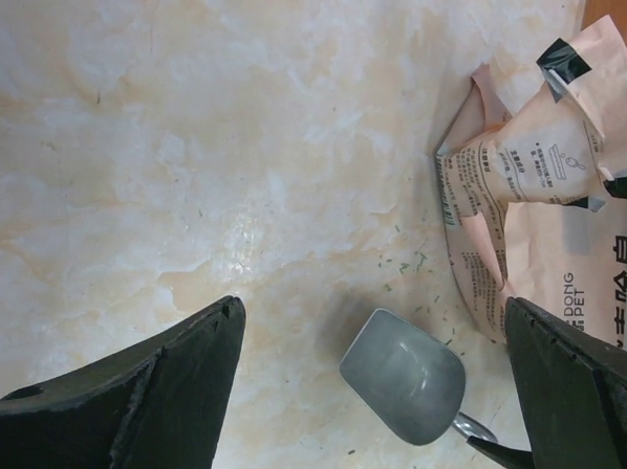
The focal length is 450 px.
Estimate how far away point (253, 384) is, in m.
0.303
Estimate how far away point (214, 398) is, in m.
0.123
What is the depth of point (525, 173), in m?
0.308
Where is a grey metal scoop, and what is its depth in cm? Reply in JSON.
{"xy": [401, 369], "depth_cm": 38.9}
